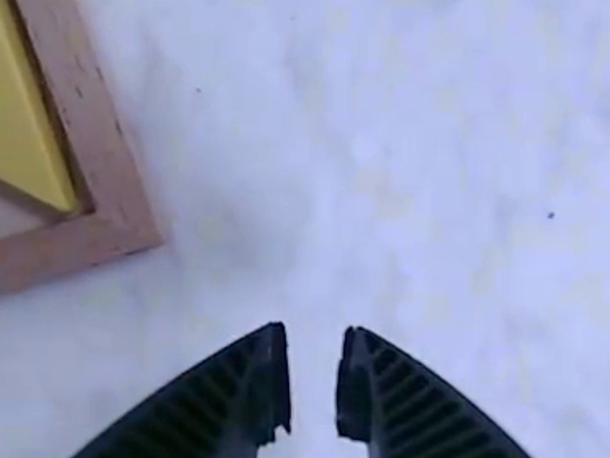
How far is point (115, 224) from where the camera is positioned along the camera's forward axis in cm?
13.8

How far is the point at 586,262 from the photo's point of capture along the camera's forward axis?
0.148 metres

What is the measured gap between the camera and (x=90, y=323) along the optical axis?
0.148m

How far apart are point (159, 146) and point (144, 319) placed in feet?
0.114

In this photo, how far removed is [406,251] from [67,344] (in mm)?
70

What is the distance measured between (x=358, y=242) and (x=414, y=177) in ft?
0.055

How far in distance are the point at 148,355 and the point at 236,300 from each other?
21 mm

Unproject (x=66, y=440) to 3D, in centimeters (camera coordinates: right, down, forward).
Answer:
(-4.9, 4.4, 15.3)

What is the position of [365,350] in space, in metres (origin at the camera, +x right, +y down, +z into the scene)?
(0.010, 0.020, 0.121)

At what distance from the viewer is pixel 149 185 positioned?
14.3 cm

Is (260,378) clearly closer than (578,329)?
Yes

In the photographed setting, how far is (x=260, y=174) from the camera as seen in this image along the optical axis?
0.143m

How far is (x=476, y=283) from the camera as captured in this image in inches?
5.84

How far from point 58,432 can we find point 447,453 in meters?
0.090

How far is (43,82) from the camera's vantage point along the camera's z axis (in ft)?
0.444

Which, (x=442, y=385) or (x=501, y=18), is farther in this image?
(x=501, y=18)

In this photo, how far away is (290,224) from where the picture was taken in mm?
145

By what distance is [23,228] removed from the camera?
14.2 cm

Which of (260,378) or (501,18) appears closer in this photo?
(260,378)

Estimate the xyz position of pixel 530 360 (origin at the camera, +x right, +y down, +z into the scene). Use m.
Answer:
(0.047, 0.027, 0.152)
